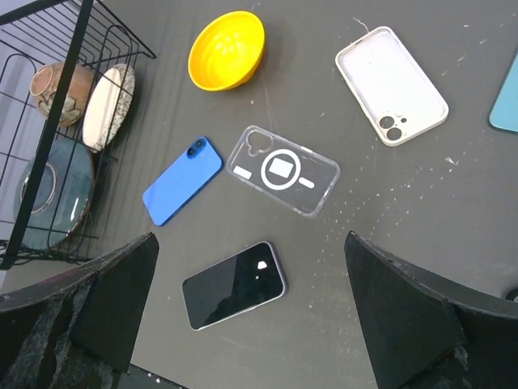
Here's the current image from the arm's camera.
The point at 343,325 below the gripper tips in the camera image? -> yes
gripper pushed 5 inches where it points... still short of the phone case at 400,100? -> yes
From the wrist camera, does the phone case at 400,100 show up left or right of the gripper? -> right
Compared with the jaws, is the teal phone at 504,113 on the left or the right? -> right
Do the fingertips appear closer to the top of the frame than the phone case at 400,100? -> no
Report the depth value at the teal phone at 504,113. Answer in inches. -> around 12.6 inches
